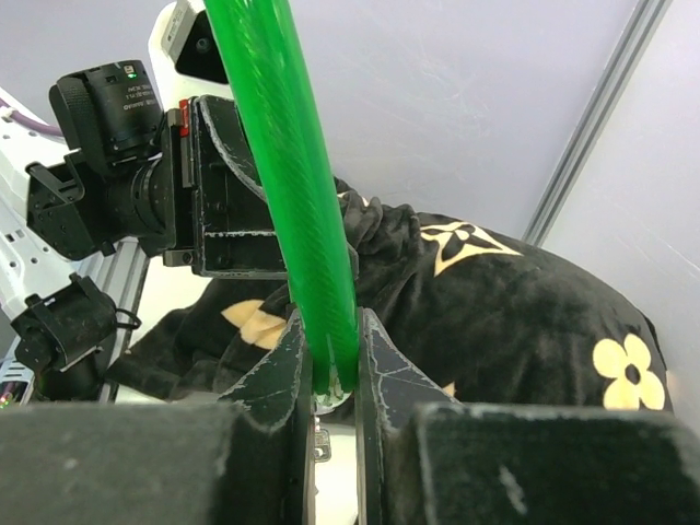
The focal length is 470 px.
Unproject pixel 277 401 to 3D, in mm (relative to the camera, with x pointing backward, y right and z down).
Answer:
(-76, -12, 23)

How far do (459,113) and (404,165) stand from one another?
0.124m

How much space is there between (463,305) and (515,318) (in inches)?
2.36

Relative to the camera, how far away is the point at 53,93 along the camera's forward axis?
1.031 ft

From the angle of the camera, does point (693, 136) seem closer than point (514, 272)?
No

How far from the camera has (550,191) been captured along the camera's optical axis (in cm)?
89.5

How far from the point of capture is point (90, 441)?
0.106 feet

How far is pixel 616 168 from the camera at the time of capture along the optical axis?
77.9 centimetres

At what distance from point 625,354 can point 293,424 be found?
59.2 cm

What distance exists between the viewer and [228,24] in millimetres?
74

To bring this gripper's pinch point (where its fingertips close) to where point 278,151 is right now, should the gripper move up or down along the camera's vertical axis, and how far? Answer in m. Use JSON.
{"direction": "up", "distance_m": 0.037}

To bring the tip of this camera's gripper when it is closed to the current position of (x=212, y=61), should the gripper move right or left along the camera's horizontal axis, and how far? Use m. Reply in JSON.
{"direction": "left", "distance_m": 0.074}

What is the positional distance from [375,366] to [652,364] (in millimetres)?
579

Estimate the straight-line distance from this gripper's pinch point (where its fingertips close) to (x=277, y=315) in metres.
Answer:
0.397

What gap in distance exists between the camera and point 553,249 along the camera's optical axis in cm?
91.2

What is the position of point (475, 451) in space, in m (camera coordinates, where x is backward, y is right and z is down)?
(-0.032, 0.009, 0.013)

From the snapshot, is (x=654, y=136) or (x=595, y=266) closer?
(x=654, y=136)

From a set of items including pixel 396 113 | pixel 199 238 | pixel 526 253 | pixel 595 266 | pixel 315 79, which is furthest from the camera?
pixel 595 266

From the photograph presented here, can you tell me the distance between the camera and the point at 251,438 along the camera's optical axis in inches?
1.36

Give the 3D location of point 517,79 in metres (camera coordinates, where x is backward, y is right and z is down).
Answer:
(-0.761, 0.270, -0.294)

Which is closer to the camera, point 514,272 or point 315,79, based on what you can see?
point 514,272

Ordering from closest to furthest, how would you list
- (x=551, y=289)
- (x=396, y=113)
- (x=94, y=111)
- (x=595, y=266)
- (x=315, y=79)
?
(x=94, y=111)
(x=551, y=289)
(x=315, y=79)
(x=396, y=113)
(x=595, y=266)

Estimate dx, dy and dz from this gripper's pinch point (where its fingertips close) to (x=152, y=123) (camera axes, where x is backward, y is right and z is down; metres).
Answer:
(-0.165, -0.129, -0.111)

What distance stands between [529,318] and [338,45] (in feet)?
1.510

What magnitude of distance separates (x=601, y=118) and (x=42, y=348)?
0.868 meters

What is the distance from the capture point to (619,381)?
1.697 ft

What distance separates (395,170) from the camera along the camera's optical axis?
0.819 m
